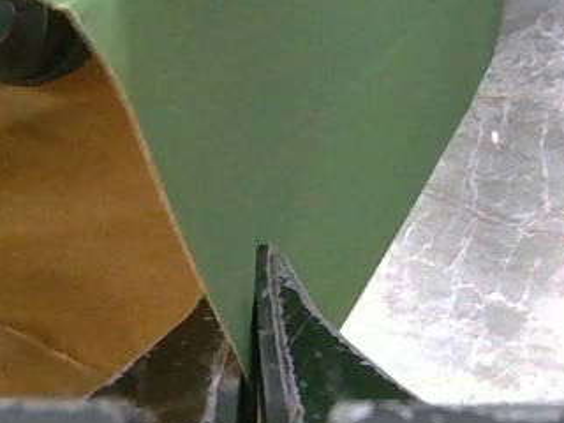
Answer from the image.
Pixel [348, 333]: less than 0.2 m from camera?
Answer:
No
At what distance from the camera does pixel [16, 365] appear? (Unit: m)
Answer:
Roughly 0.181 m
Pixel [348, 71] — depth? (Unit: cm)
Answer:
Roughly 14.8 cm
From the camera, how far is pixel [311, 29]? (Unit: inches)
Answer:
Roughly 4.9 in
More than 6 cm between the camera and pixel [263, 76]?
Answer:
Yes
